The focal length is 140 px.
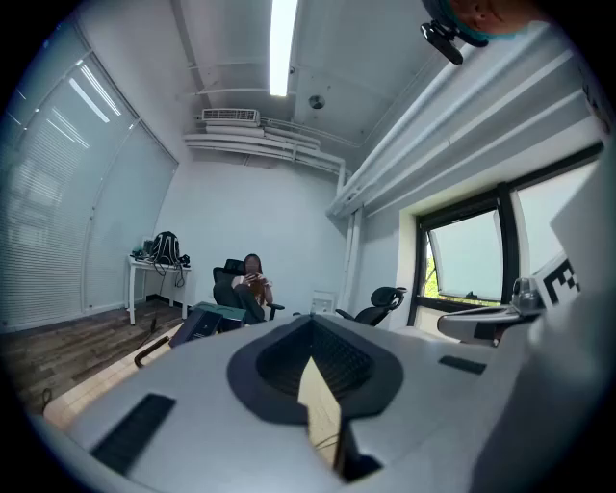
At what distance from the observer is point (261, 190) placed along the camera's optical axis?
85.59 inches

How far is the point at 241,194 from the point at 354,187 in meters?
1.694

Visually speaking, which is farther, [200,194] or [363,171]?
[200,194]

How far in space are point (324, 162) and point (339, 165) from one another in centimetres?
23.8

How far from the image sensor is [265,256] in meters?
2.032

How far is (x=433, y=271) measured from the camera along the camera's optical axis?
1264mm

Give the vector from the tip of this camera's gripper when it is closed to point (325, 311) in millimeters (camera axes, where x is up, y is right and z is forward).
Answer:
(-807, 218, 1670)

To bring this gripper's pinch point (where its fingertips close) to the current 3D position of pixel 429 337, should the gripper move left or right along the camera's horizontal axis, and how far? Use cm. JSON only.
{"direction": "right", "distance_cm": 71.9}

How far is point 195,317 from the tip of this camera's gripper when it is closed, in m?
0.544

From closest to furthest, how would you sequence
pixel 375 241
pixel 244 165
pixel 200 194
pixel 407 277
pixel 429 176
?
pixel 429 176 → pixel 407 277 → pixel 375 241 → pixel 200 194 → pixel 244 165

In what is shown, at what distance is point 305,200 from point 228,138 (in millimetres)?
1554

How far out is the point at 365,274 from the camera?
5.834 feet

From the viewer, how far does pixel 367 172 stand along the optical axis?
117.2 centimetres

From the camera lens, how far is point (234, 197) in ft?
6.770

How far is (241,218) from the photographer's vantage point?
80.26 inches

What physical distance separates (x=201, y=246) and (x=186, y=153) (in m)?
1.707

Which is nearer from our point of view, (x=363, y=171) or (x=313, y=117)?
(x=363, y=171)

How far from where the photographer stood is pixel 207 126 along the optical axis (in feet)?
5.061

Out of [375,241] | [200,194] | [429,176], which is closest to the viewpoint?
[429,176]

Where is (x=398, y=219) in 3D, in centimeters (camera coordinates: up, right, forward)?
(27.3, 93.2, 133.9)

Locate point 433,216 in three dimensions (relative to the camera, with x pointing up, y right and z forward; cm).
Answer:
(29.5, 125.3, 117.1)

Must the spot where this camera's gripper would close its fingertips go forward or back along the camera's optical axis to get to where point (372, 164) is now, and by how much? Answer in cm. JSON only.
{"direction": "forward", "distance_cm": 95.0}

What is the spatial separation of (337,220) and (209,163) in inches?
97.39

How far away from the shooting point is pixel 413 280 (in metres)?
1.246

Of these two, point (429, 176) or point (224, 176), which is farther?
point (224, 176)

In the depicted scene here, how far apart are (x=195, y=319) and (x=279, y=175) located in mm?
2367

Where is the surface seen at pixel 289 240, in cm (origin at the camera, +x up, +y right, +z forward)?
(7.9, -28.6, 213.8)
